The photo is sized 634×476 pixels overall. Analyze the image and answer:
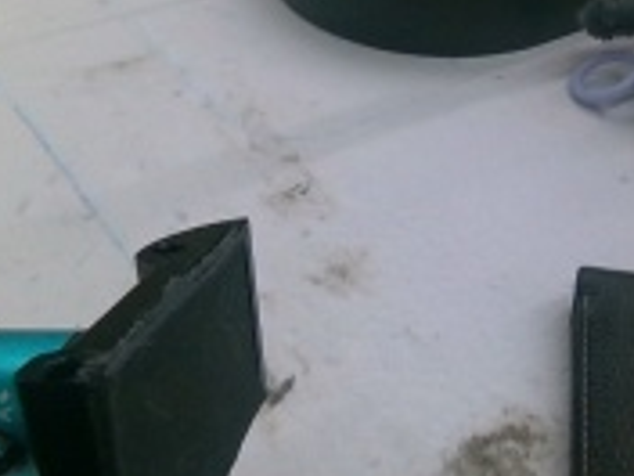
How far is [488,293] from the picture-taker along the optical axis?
0.714 ft

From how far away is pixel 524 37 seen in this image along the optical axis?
1.005ft

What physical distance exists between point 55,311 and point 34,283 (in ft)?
0.04

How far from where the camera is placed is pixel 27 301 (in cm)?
22.6

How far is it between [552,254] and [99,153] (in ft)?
0.49

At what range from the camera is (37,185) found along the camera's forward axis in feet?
0.86

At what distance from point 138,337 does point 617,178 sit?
0.697 feet

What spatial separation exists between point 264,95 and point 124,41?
0.07m

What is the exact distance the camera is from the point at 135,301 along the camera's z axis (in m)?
0.09

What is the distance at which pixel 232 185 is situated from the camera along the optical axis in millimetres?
258

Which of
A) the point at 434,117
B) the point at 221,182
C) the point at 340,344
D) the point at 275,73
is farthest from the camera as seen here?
the point at 275,73

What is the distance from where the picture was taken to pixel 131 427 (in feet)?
0.25

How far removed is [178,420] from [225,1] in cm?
28.8

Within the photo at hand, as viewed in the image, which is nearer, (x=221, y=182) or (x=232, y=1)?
(x=221, y=182)

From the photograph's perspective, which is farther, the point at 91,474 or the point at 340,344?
the point at 340,344

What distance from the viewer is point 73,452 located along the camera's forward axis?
0.07 metres

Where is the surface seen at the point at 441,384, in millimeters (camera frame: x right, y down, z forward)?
(32, 37, 196)

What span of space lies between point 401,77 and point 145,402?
0.791 feet

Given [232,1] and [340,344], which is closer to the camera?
[340,344]

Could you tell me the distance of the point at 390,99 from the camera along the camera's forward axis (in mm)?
291

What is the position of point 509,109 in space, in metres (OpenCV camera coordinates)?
(0.071, -0.048, 0.283)

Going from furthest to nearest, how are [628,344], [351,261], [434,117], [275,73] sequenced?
[275,73]
[434,117]
[351,261]
[628,344]

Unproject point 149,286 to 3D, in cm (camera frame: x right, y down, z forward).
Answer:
(-1.7, 0.5, 8.9)
